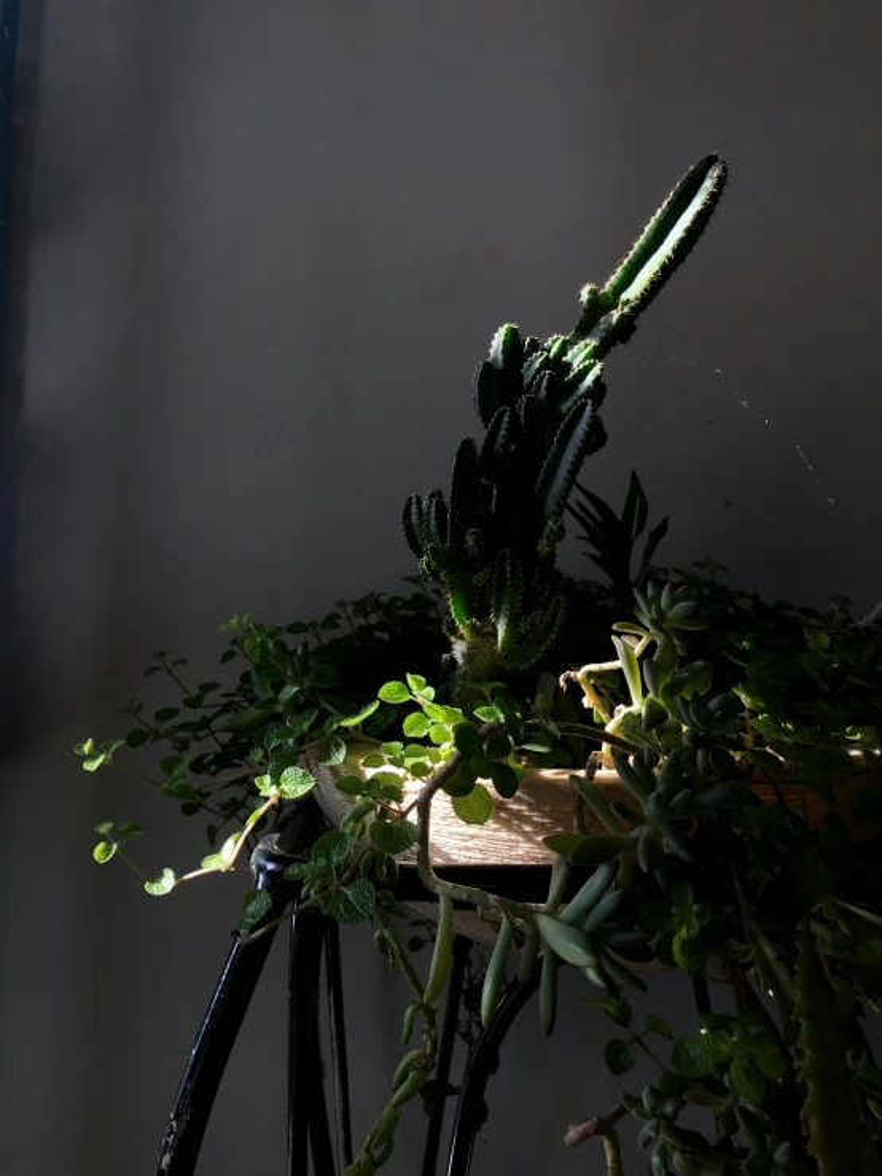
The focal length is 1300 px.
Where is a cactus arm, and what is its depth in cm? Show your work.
Position in the image: (653, 255)
Edge pixels: (577, 342), (723, 161)
Size in the image = sqrt((723 - 577)**2 + (342 - 161)**2) = 233 px
Actual size ~ 14.8 cm
Distance from the camera = focal length * actual size / size in the image = 1300 * 14.8 / 233 = 82.6 cm
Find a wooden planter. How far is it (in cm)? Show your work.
Position in the image: (527, 820)
Edge pixels: (336, 825), (866, 782)
Size in the image = sqrt((866 - 336)**2 + (825 - 782)**2) = 532 px
Actual size ~ 27.3 cm
Distance from the camera = focal length * actual size / size in the image = 1300 * 27.3 / 532 = 66.7 cm
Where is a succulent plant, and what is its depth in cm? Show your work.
Position in the image: (537, 451)
Edge pixels: (460, 689), (714, 155)
Size in the image = sqrt((714 - 460)**2 + (689 - 155)**2) = 591 px
Actual size ~ 35.3 cm
Distance from the camera = focal length * actual size / size in the image = 1300 * 35.3 / 591 = 77.6 cm
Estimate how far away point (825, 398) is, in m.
1.147
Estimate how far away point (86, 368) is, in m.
1.160
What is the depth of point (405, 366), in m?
1.178
